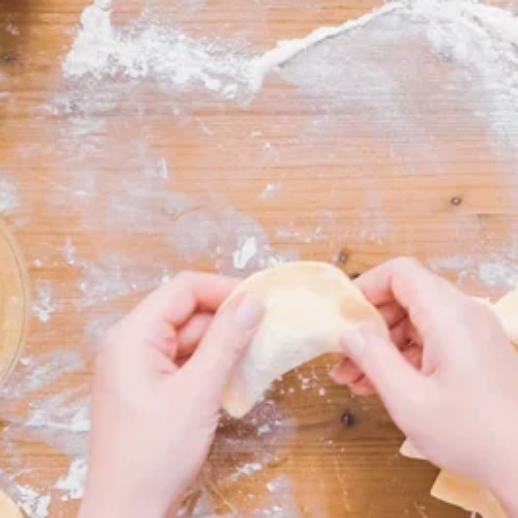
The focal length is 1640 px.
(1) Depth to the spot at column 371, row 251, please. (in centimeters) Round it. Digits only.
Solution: 104
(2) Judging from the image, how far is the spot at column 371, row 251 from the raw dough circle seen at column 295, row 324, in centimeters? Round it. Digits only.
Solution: 9
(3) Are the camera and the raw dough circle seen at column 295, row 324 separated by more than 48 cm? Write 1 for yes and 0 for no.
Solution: 1
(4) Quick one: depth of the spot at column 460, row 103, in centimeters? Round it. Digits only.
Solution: 104
